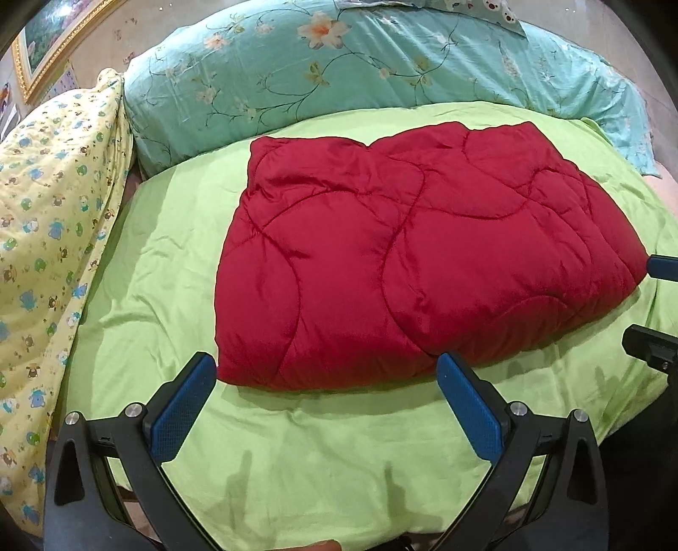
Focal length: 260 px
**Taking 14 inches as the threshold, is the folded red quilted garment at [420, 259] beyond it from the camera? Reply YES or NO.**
NO.

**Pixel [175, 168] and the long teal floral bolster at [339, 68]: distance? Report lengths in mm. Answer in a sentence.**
The 3D distance between pixel [175, 168] and the long teal floral bolster at [339, 68] comes to 474 millimeters.

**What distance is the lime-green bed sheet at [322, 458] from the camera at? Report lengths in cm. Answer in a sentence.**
Looking through the camera, the lime-green bed sheet at [322, 458] is about 17.2 centimeters away.

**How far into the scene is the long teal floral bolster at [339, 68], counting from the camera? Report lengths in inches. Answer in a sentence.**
The estimated depth of the long teal floral bolster at [339, 68] from the camera is 17.3 inches.

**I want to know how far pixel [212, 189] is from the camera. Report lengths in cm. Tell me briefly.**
Measured from the camera, pixel [212, 189] is 45.8 centimeters away.

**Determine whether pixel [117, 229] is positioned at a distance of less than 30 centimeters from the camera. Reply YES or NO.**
NO.

